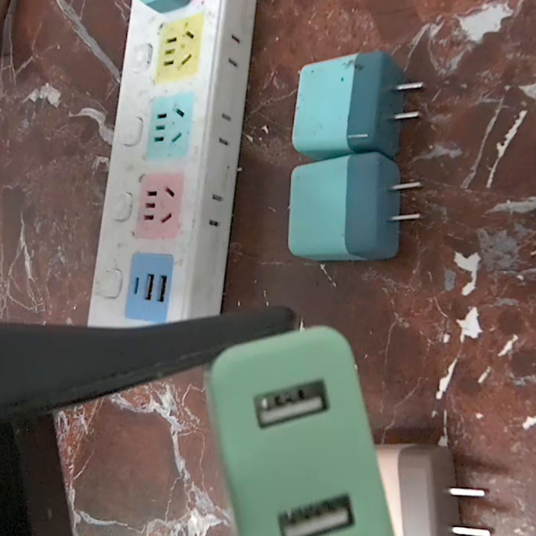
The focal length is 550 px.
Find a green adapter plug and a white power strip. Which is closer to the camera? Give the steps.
Green adapter plug: at (297, 449), depth: about 9.2 cm
White power strip: at (187, 47), depth: about 30.9 cm
Depths: 9.2 < 30.9
Answer: green adapter plug
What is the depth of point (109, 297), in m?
0.32
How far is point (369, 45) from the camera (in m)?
0.28
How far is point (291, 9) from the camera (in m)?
0.31
